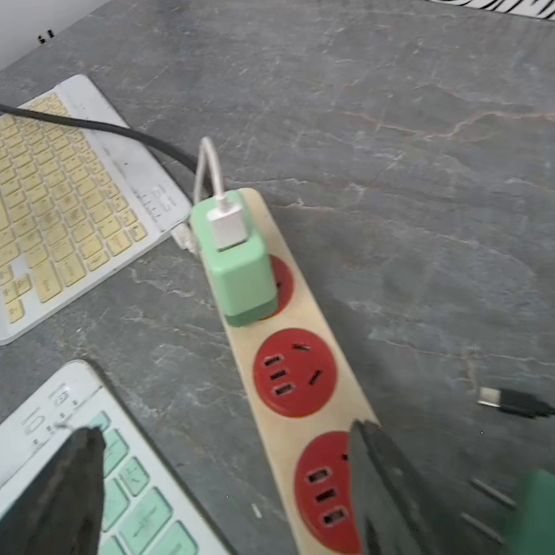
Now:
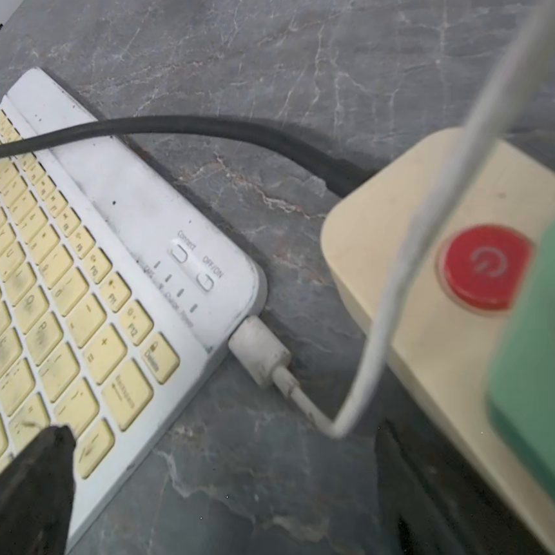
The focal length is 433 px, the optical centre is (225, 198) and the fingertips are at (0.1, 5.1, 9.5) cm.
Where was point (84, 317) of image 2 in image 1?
[100, 211]
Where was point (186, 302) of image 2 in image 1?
[156, 213]
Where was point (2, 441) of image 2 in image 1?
[46, 254]
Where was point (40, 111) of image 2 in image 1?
[85, 104]
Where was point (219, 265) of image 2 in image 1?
[174, 201]
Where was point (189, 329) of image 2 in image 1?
[154, 222]
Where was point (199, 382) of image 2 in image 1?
[154, 244]
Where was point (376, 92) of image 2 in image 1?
[264, 150]
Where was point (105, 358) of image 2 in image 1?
[109, 228]
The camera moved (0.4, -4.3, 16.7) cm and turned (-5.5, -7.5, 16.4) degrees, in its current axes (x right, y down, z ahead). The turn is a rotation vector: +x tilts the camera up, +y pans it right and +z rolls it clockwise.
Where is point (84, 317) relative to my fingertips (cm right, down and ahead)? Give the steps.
Match in image 1: (100, 211)
Lens distortion: small
Corrected for the turn = (100, 211) rotated by (5.5, 7.5, -16.4) degrees = (162, 196)
Parallax in y = 196 - 317 = -121 px
Pixels from centre = 196 - 198 = -2 px
Depth = (focal length * move down - pixels from centre * move ahead) / parallax = (433 * (-4.3) - (-2) * 16.7) / (-121) = (-1861.9 - (-33.4)) / (-121) = -1828.5 / (-121) = 15.1 cm
Right of the camera ≈ -4.9 cm
Down from the camera ≈ 3.9 cm
From the fingertips = (right, down, depth) - fingertips = (-4.9, 3.9, 15.1) - (0.1, 5.1, 9.5) = (-5.0, -1.2, 5.6) cm
Would the fingertips close on that exact spot? no
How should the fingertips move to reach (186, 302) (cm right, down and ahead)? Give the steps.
Match in image 1: (156, 213)
Lens distortion: small
Corrected for the turn = (156, 213) rotated by (5.5, 7.5, -16.4) degrees = (214, 183)
Parallax in y = 183 - 302 = -119 px
Pixels from centre = 183 - 198 = -15 px
Depth = (focal length * move down - pixels from centre * move ahead) / parallax = (433 * (-4.3) - (-15) * 16.7) / (-119) = (-1861.9 - (-250.5)) / (-119) = -1611.4 / (-119) = 13.5 cm
Right of the camera ≈ -1.2 cm
Down from the camera ≈ 3.0 cm
From the fingertips = (right, down, depth) - fingertips = (-1.2, 3.0, 13.5) - (0.1, 5.1, 9.5) = (-1.3, -2.1, 4.0) cm
Would the fingertips close on that exact spot? no
